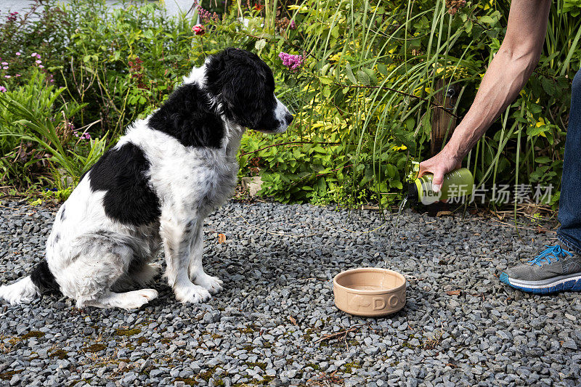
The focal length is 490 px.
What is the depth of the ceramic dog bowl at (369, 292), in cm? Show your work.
Edge pixels: (333, 292), (405, 292)
Physical size: about 32.2 cm
Size in the image = 405 - 333 = 72 px
Distance from the camera = focal length * physical size / size in the image = 490 * 32.2 / 72 = 219.1 cm
